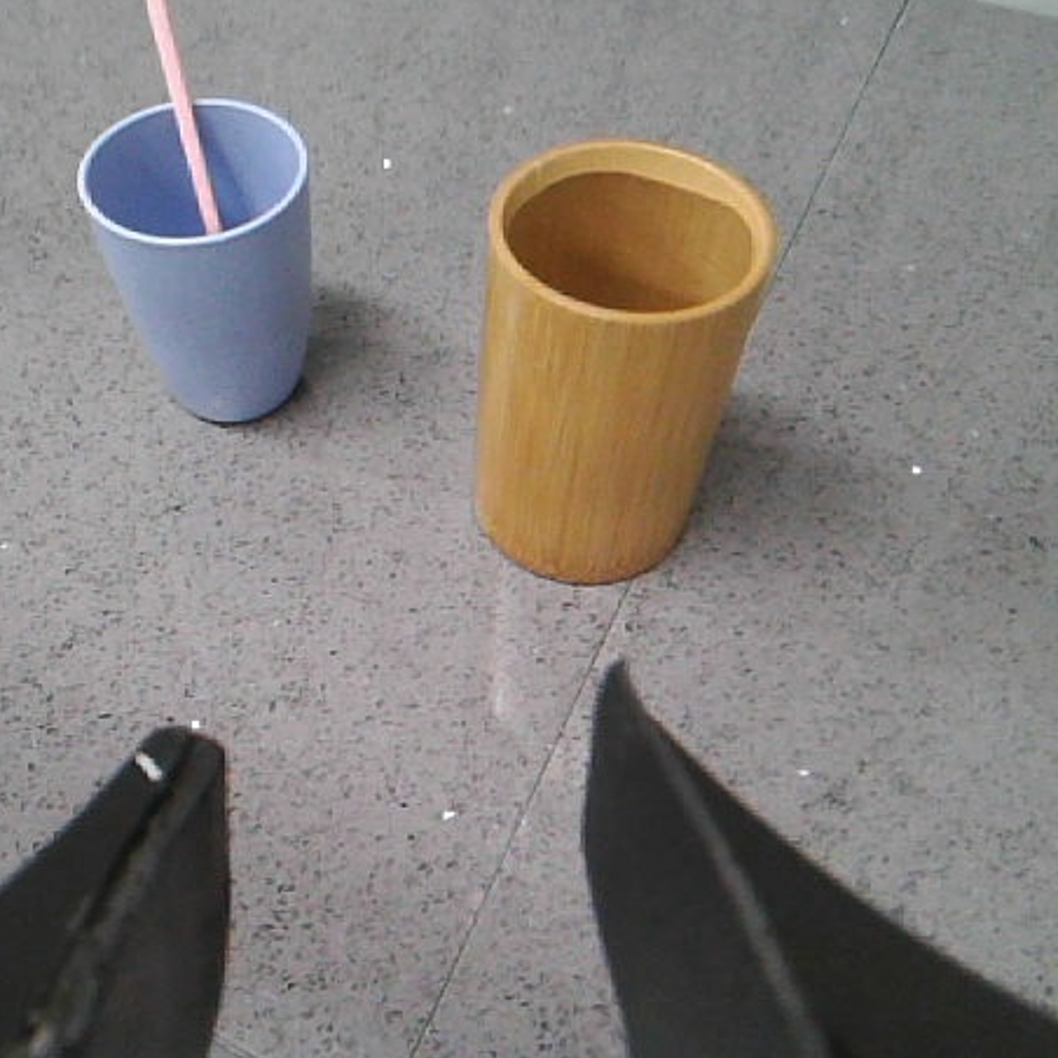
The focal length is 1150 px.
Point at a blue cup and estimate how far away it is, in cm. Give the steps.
Pixel: (221, 303)
Edge pixels: (109, 264), (310, 257)
Size in the image = sqrt((310 - 109)^2 + (264 - 257)^2) = 201 px
Real size ≈ 7.0 cm
Distance from the camera = focal length * real size / size in the image = 1150 * 7.0 / 201 = 40.0 cm
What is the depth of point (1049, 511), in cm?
42.8
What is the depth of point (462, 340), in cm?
49.0
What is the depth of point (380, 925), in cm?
34.2
